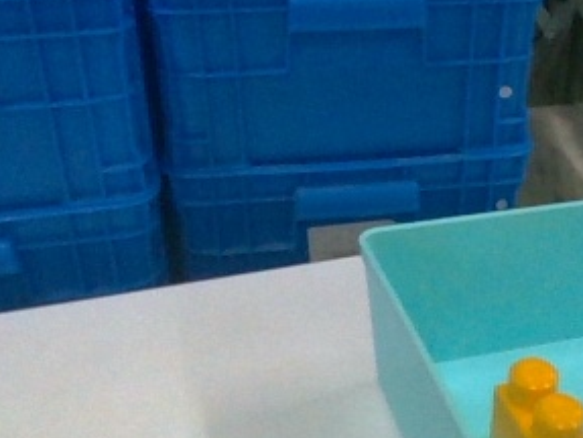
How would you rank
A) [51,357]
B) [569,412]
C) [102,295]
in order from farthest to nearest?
[102,295] → [51,357] → [569,412]

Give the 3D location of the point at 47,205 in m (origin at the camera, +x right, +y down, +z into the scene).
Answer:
(-0.178, -0.009, 0.638)

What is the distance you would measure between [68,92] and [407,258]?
0.908ft

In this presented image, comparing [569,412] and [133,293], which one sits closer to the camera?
[569,412]

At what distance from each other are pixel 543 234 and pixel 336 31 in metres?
0.245

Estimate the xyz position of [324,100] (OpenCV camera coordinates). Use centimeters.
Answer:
(2.7, -9.4, 66.7)

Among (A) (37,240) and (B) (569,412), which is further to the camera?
(A) (37,240)

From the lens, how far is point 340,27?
2.046 feet

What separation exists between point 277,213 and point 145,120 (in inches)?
5.19

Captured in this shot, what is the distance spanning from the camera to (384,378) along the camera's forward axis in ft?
1.557

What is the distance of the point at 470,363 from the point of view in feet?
1.677

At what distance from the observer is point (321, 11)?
61.7 cm

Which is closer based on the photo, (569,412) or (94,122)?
(569,412)

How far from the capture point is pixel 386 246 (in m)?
0.473

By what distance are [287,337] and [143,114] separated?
214 millimetres

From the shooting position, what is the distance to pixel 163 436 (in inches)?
18.76

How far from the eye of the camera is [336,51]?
25.48 inches

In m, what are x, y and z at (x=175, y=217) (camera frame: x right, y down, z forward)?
(-0.099, 0.000, 0.737)

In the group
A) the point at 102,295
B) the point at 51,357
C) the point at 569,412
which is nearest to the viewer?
the point at 569,412

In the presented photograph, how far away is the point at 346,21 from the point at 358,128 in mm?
96

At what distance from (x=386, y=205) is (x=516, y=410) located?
1.021ft

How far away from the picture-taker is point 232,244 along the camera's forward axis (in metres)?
0.714

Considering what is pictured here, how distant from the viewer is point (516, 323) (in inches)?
20.13
